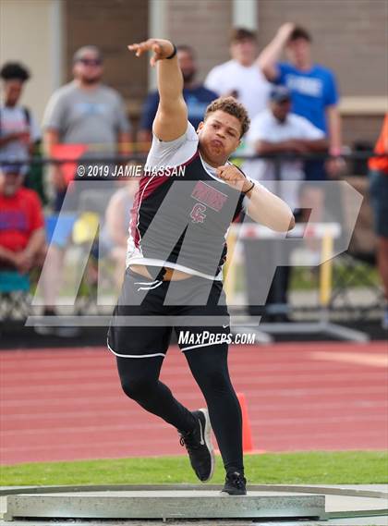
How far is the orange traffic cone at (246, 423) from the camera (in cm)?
948.4
